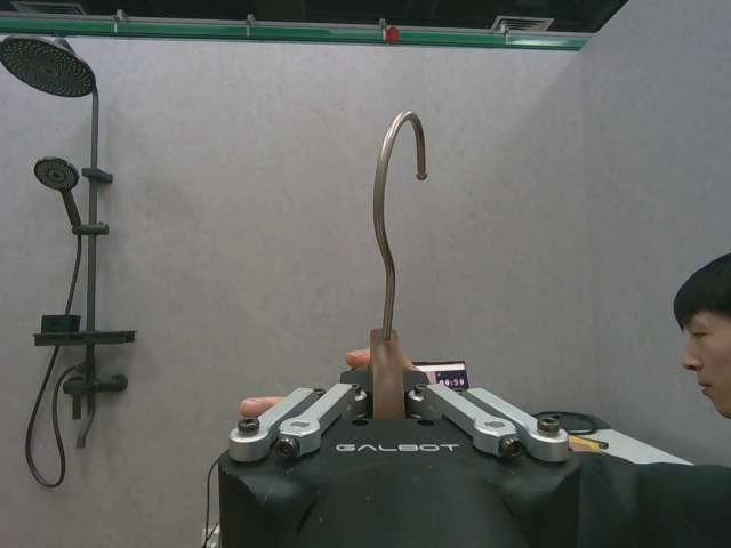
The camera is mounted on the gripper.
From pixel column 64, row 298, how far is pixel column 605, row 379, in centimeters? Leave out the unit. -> 193.7
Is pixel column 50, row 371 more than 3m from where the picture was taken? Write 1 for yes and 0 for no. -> 0
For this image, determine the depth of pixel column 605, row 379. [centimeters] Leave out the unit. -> 162.7
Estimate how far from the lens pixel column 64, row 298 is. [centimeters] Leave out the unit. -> 151.2
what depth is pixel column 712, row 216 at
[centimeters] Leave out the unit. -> 116.8
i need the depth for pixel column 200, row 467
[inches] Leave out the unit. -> 59.5
